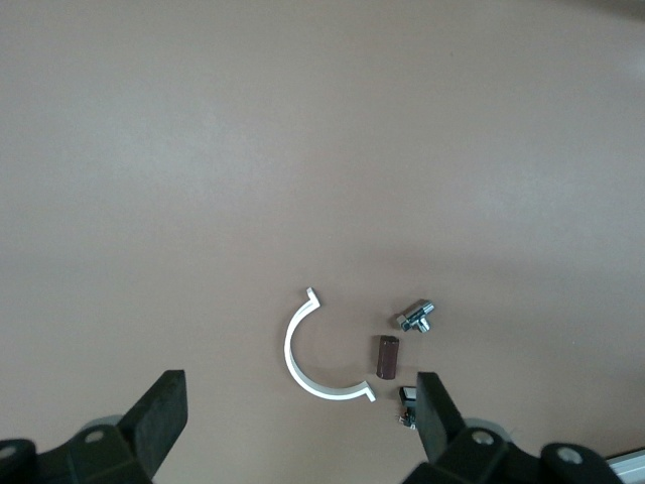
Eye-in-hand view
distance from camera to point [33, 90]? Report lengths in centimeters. The depth of point [33, 90] is 54.4 centimeters.
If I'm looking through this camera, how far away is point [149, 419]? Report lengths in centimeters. The camera is separated from point [149, 419] by 12.0 centimeters.
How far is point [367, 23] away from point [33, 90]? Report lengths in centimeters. From point [367, 23] to point [33, 90] it is 47.9 centimeters.
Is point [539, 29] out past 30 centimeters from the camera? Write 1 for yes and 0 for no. 1
